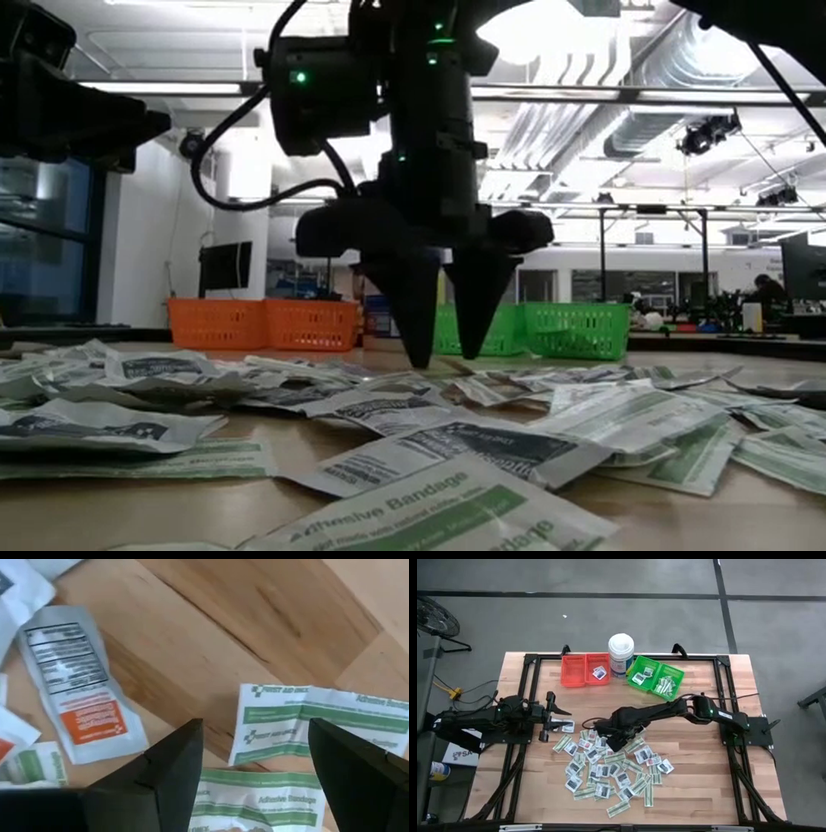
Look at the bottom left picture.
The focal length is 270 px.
Tell the distance of the fingers tips to the green-and-white strip at (x=338, y=713). No need to be exact. Answer in a sentence. It's 0.04m.
